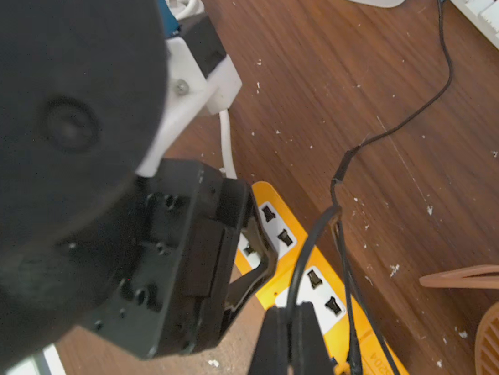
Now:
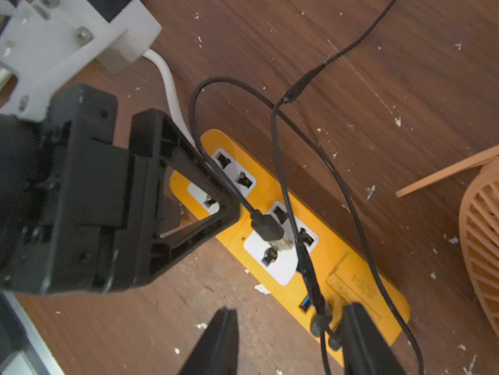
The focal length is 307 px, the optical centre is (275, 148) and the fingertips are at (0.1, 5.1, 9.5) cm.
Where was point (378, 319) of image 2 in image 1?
out of view
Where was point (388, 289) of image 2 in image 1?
[403, 374]
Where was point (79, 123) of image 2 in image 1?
[196, 201]
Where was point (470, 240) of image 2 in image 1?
[487, 348]
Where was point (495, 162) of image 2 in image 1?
out of view
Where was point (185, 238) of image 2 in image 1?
[240, 299]
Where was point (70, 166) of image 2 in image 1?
[185, 242]
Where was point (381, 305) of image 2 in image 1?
out of view
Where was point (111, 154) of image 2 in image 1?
[212, 229]
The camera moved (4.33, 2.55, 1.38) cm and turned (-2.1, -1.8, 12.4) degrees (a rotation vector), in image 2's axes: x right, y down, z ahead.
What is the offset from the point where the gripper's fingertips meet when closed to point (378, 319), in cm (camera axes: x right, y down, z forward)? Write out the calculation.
In image 1: out of view, so can't triangulate
Depth ≈ 16.4 cm
Right of the camera ≈ 5.5 cm
Down from the camera ≈ 8.5 cm
From the fingertips = (right, down, depth) − fingertips = (5.5, 8.5, 16.4) − (0.1, 5.1, 9.5) = (5.4, 3.4, 6.9) cm
Is that point where the fingertips would close? no
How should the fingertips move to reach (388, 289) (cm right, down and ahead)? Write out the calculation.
In image 1: (403, 374)
Lens distortion: small
Corrected for the turn = (403, 374) rotated by (2.1, 1.8, -12.4) degrees = (455, 327)
Disparity in x = 455 − 388 = 67 px
Pixels from centre = 455 − 275 = 180 px
Depth = (focal length × move right − pixels from centre × move ahead) ÷ disparity = (307 × 4.33 − 180 × 1.38) ÷ 67 = (1329.31 − 248.4) ÷ 67 = 1080.91 ÷ 67 = 16.1 cm
Right of the camera ≈ 5.9 cm
Down from the camera ≈ 6.9 cm
From the fingertips = (right, down, depth) − fingertips = (5.9, 6.9, 16.1) − (0.1, 5.1, 9.5) = (5.8, 1.8, 6.6) cm
Is that point where the fingertips would close? no
